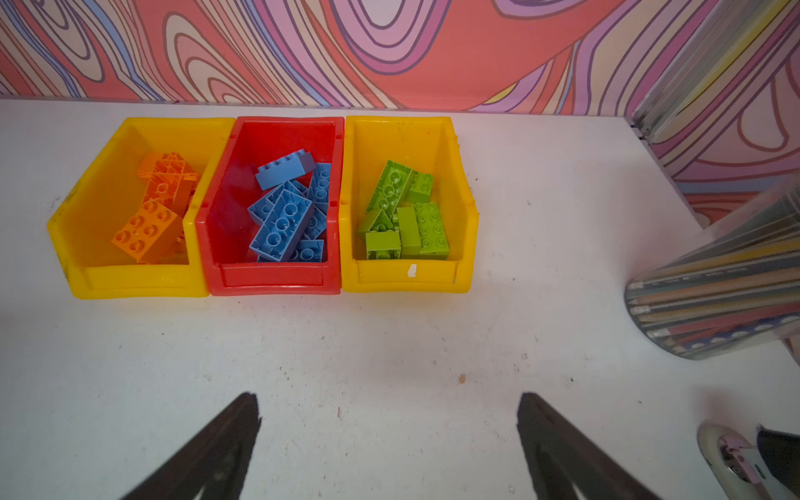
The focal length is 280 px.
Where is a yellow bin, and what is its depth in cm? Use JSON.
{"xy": [104, 273], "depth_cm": 25.0}
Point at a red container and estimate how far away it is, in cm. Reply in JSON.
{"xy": [265, 139], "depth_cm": 32.5}
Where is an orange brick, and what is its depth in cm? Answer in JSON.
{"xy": [148, 235], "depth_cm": 24.8}
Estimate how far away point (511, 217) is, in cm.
34.5
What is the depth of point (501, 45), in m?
0.42
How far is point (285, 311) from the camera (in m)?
0.28
